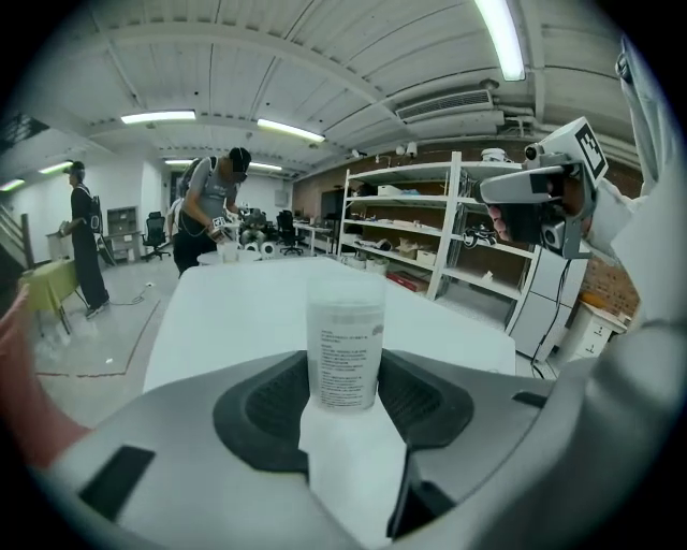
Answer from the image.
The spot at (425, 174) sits 7 feet from the camera.
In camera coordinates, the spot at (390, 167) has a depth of 9 feet.
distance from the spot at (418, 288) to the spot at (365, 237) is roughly 7 feet
